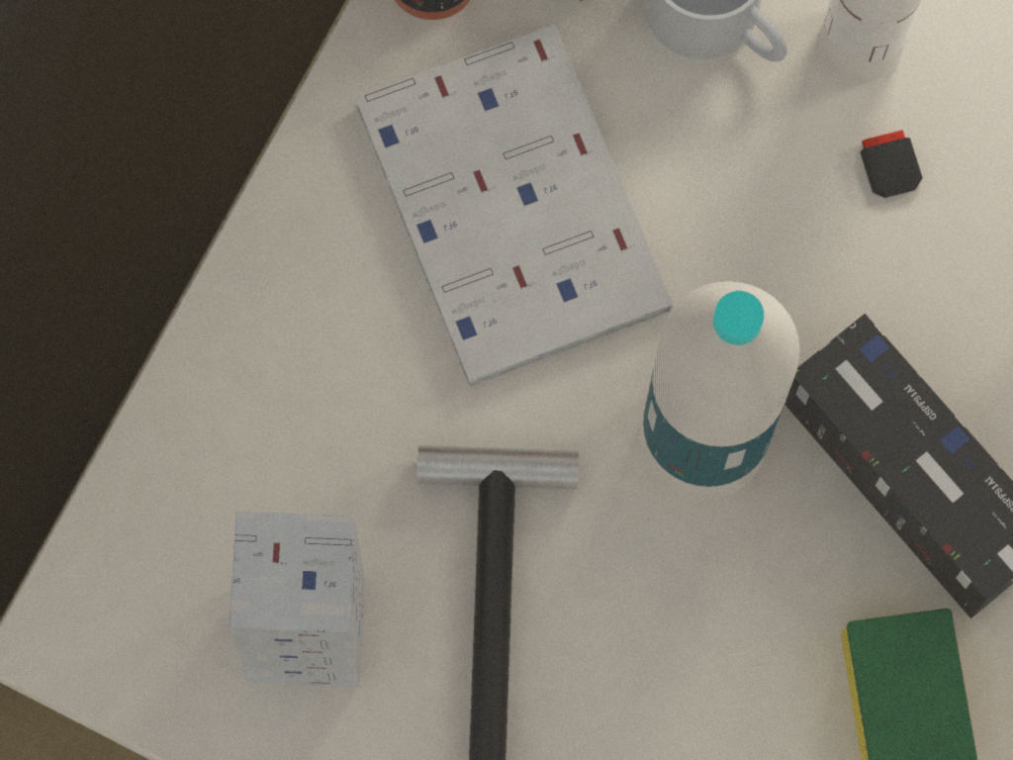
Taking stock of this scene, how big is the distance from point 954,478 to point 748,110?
0.319 meters

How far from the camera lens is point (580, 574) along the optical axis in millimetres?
2263

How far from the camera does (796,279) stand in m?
2.319

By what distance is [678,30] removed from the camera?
2319 mm

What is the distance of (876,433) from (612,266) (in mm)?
225

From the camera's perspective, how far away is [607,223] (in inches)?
90.98

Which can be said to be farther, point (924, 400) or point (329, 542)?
point (924, 400)

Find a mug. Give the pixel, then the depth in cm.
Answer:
(713, 28), 230.1 cm

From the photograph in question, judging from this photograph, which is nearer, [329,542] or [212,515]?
[329,542]

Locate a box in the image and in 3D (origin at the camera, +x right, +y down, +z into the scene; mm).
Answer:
[910, 460], at (271, 54, 2216)

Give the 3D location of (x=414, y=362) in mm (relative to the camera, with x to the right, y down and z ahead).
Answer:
(-64, -12, 2300)

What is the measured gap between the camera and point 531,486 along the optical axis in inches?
89.11

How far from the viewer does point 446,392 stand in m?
2.295

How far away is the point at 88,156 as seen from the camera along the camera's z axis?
8.128ft

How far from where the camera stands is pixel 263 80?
2911 mm

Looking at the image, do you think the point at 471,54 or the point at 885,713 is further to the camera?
the point at 471,54

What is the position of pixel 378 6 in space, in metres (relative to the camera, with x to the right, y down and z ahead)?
(-0.092, -0.268, 2.368)

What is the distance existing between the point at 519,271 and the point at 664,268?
103mm

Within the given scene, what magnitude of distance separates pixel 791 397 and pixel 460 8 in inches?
14.68
